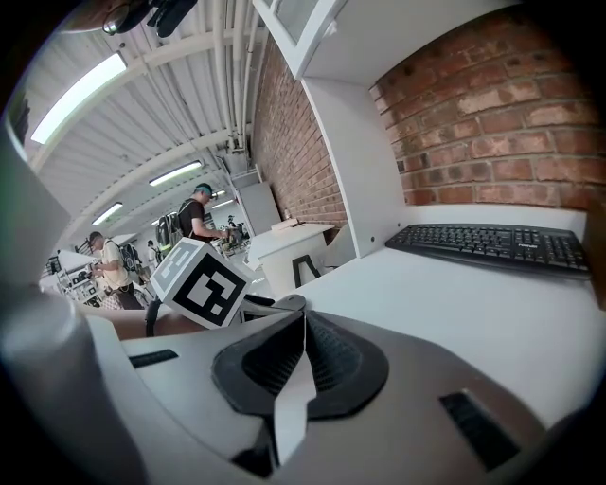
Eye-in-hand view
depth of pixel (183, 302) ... 9.3 cm
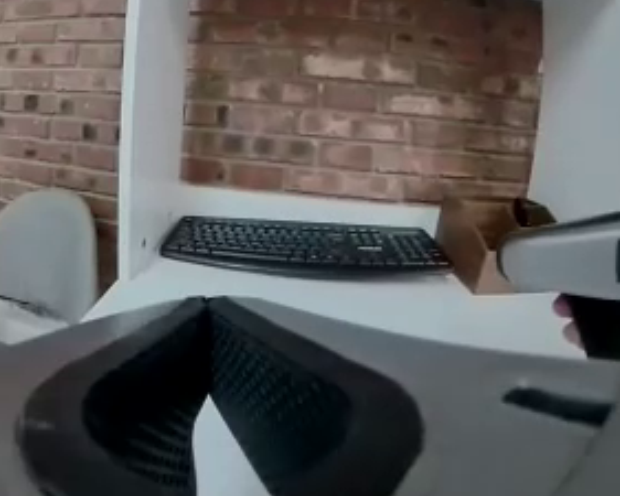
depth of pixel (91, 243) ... 57.7 cm
